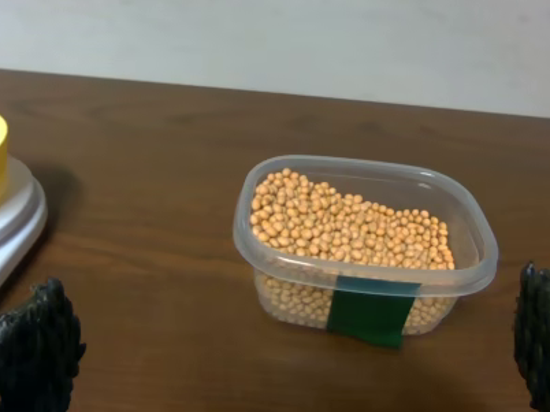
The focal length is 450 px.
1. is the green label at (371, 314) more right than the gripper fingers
Yes
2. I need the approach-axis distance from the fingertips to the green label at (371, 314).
13.4 centimeters forward.
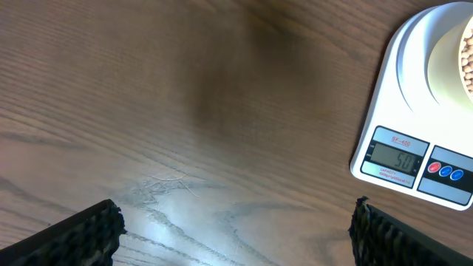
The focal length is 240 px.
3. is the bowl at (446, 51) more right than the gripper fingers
Yes
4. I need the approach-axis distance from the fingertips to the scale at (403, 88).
18.0 centimeters forward.
